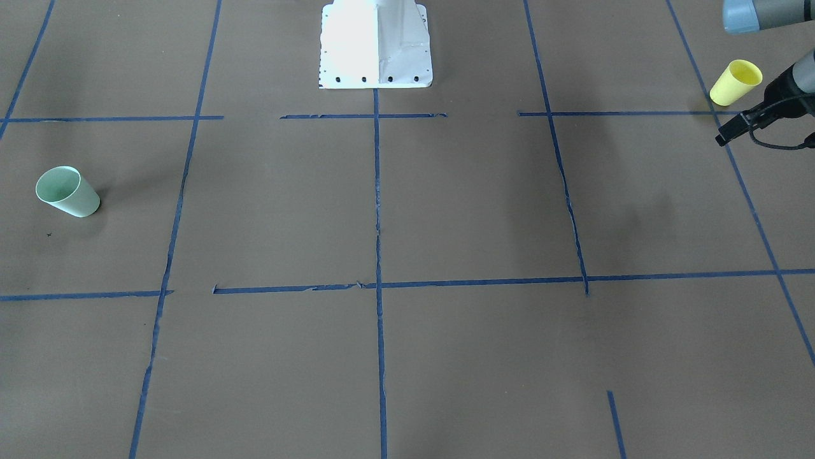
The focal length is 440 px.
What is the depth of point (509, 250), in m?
0.88
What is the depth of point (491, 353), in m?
0.79
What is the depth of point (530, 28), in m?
1.13
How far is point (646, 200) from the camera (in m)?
0.94
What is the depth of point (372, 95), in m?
1.02
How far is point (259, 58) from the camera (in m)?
1.05
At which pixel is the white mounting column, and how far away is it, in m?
(365, 44), 1.004 m
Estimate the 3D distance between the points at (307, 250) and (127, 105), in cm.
54.7
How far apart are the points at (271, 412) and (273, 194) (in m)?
0.42
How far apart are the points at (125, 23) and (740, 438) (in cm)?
155.8
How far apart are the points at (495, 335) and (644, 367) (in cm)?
27.1
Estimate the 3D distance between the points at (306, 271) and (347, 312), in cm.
11.3
